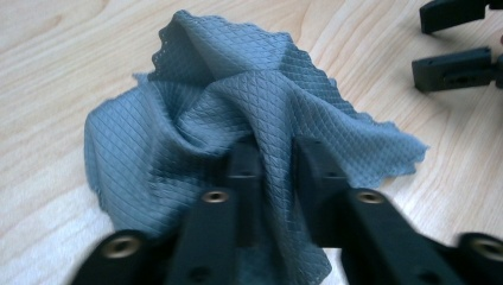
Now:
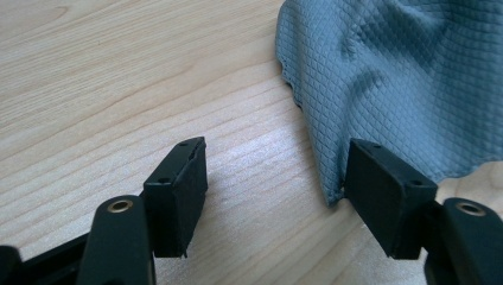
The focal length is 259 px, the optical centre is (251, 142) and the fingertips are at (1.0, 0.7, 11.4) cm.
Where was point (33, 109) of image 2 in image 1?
out of view
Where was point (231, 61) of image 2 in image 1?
[41, 189]
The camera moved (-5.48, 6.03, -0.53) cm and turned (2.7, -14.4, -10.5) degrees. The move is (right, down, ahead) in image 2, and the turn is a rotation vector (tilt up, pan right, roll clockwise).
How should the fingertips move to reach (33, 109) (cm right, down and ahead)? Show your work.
Match in image 1: out of view, so can't triangulate
Estimated depth ≈ 12.8 cm
Right of the camera = (x − centre x) × depth / focal length = (33 − 251) × 12.8 / 259 = -10.8 cm
Down from the camera = (y − centre y) × depth / focal length = (109 − 142) × 12.8 / 259 = -1.6 cm
From the fingertips = (right, down, depth) − fingertips = (-10.8, -1.6, 12.8) − (1.0, 0.7, 11.4) = (-11.8, -2.3, 1.4) cm
Between the fingers? no
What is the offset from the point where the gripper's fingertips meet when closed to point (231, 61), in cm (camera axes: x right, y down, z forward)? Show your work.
Match in image 1: (41, 189)
Lens distortion: small
Corrected for the turn = (41, 189) rotated by (-2.7, 14.4, 10.5) degrees = (126, 166)
Parallax in x = 126 − 231 = -105 px
Pixels from centre = 126 − 251 = -125 px
Depth = (focal length × move right − pixels from centre × move ahead) / parallax = (259 × (-5.48) − (-125) × (-0.53)) / (-105) = (-1419.32 − 66.25) / (-105) = -1485.57 / (-105) = 14.1 cm
Right of the camera = (x − centre x) × depth / focal length = (231 − 251) × 14.1 / 259 = -1.1 cm
Down from the camera = (y − centre y) × depth / focal length = (61 − 142) × 14.1 / 259 = -4.4 cm
From the fingertips = (right, down, depth) − fingertips = (-1.1, -4.4, 14.1) − (1.0, 0.7, 11.4) = (-2.1, -5.1, 2.7) cm
Between the fingers? no
